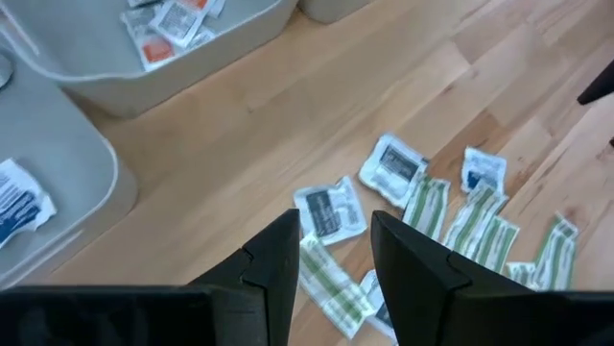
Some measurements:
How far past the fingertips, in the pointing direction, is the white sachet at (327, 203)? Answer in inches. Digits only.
5.6
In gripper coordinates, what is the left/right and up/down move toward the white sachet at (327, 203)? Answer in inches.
0.2 to the right and 2.2 down
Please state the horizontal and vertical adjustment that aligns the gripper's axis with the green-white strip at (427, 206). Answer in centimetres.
9.8 to the right and 6.8 down
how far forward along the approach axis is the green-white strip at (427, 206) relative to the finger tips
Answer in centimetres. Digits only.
16.2
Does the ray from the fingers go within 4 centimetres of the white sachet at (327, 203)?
no
